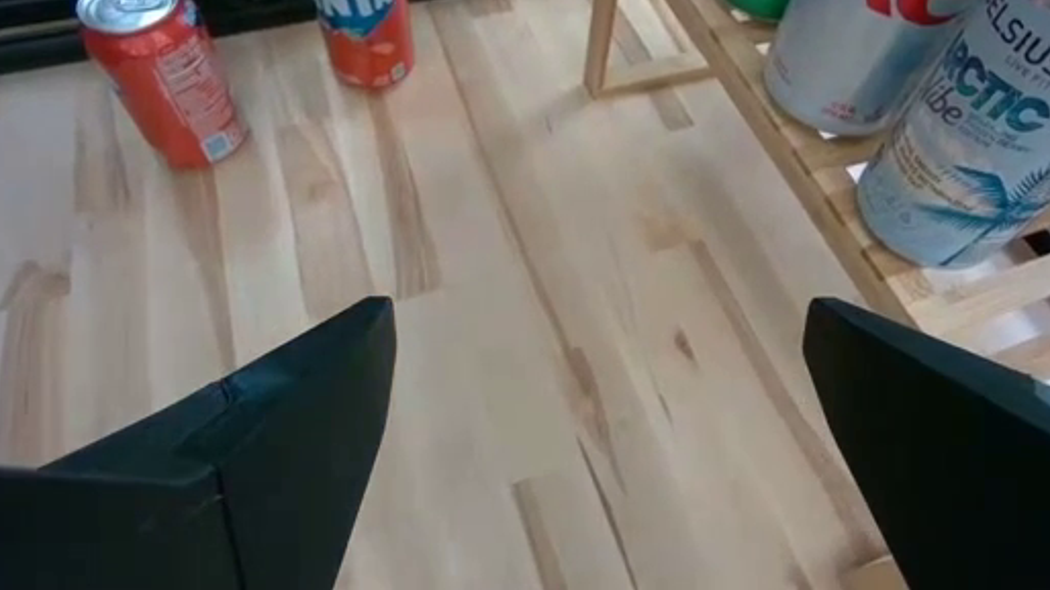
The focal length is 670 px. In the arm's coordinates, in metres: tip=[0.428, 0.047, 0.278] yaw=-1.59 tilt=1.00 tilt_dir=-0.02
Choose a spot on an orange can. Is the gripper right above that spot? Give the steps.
Orange can: at (148, 41)
Going straight down, the gripper lands at: (570, 583)
Gap right in the image ≈ -0.240 m
Gap up in the image ≈ 0.248 m
Image right, in the arm's axes = (cos(yaw), sin(yaw)) = (cos(-1.59), sin(-1.59)) = (-0.019, -1.000)
Image up, in the arm's axes = (-sin(yaw), cos(yaw)) = (1.000, -0.019)
Move = gap right × image right + gap up × image up = -0.240 × (-0.019, -1.000) + 0.248 × (1.000, -0.019) = (0.253, 0.235) m
New position = tip + move = (0.428, 0.047) + (0.253, 0.235) = (0.681, 0.282) m
Length of the move = √(0.253² + 0.235²) = 0.345 m
Lined up (within 0.02 m)? 0.345 ≥ 0.02, so no
